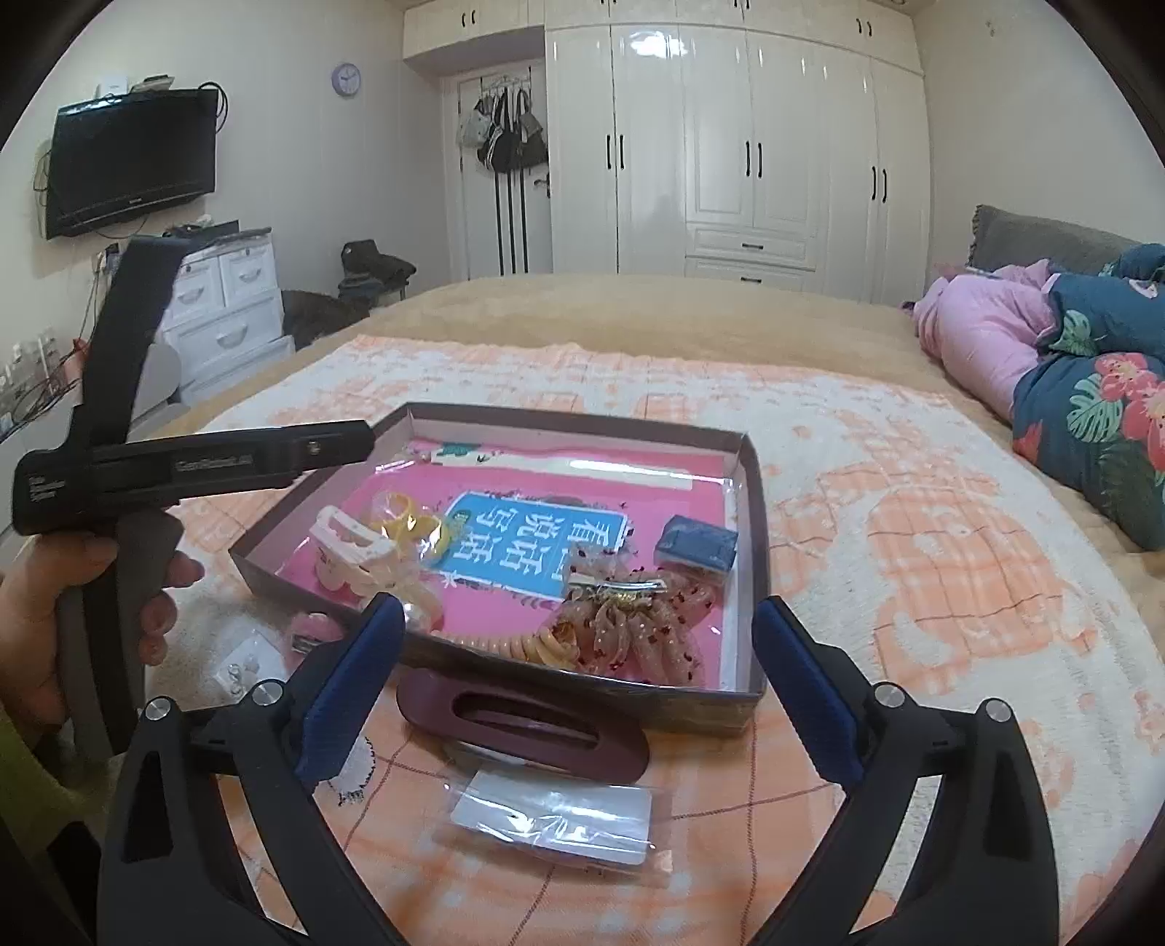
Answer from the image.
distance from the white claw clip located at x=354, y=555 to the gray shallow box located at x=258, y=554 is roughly 8.2 cm
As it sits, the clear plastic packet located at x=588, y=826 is 1.6 cm tall.
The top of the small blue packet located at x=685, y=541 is 2.7 cm above the bed.
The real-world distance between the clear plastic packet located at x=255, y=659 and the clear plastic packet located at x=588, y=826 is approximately 17.9 cm.
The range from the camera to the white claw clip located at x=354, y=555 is 23.2 cm.
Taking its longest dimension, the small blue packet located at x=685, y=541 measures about 4.2 cm.
